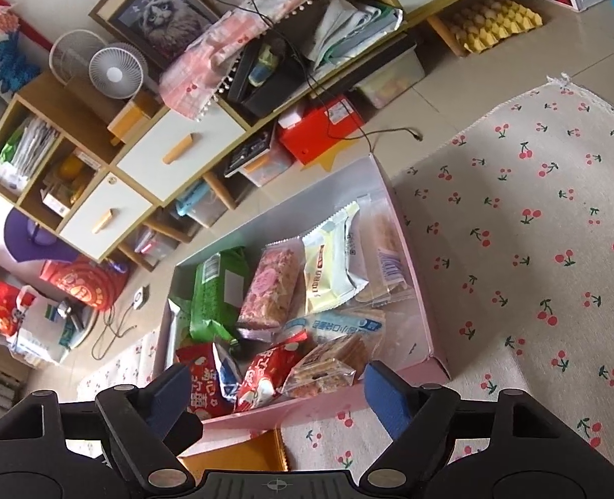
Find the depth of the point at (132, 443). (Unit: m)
Approximately 0.061 metres.

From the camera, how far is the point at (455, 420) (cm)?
That's 7.8 centimetres.

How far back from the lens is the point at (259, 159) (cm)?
I'd estimate 109.4 centimetres.

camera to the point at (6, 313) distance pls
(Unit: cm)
133.5 centimetres.

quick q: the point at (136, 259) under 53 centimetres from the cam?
no

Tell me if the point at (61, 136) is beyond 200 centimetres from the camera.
no

